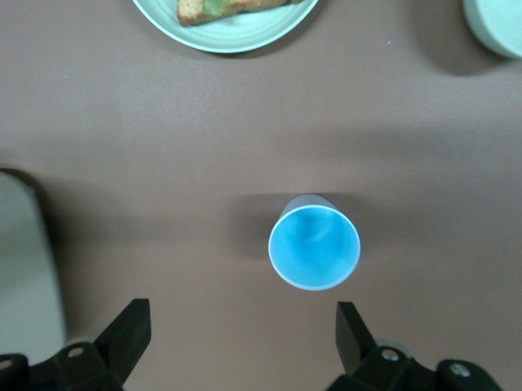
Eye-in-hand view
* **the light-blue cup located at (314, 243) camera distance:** 33.9 cm
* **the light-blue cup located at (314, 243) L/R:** right
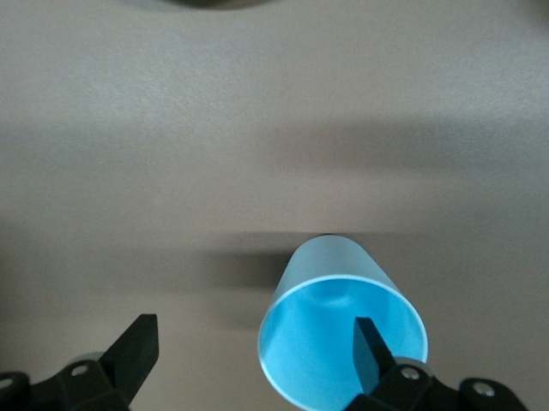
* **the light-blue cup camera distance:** 18.3 cm
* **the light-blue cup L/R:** right
